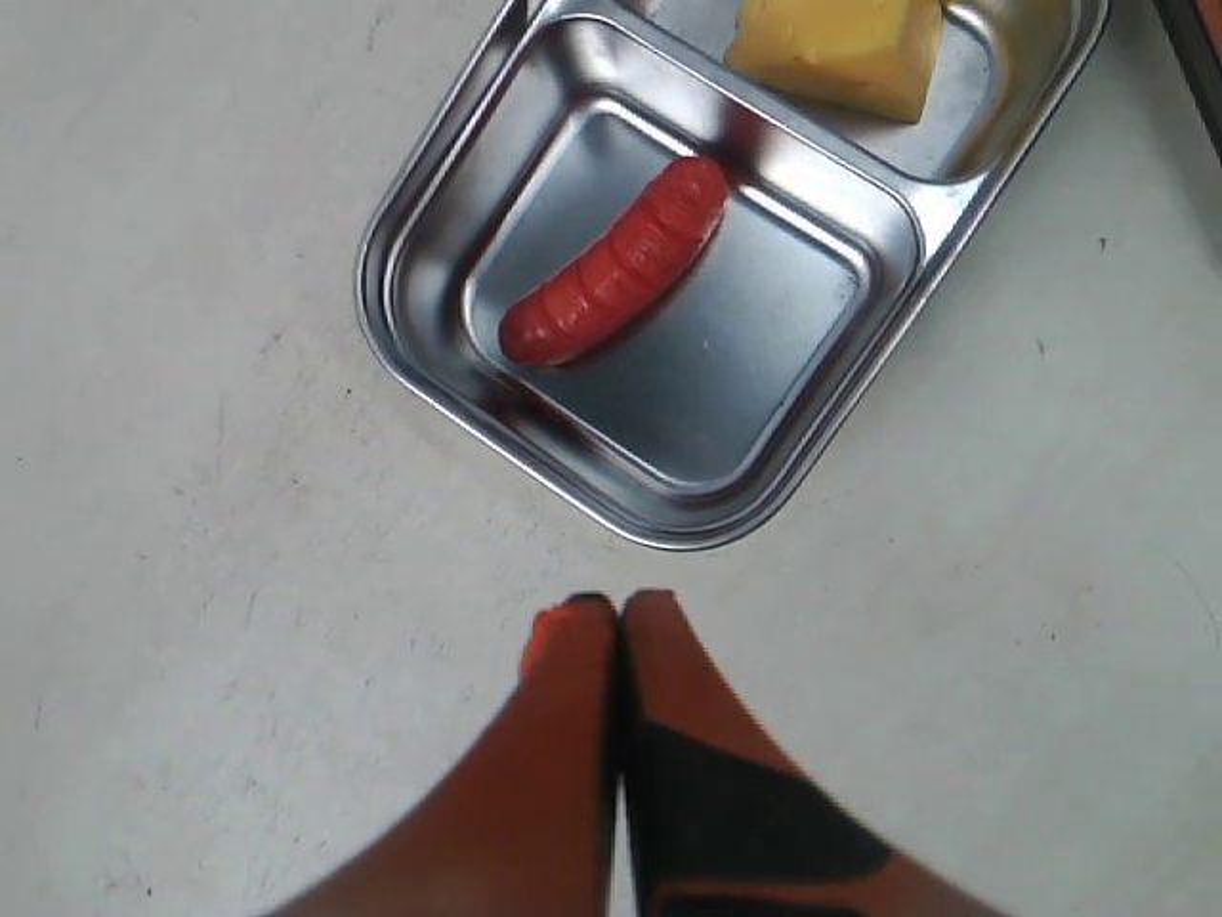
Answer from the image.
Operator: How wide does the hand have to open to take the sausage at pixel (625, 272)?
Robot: 1.1 inches wide.
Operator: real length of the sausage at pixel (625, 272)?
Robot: Somewhere around 3.6 inches.
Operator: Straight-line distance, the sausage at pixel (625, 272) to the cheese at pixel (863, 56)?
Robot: The distance is about 3.8 inches.
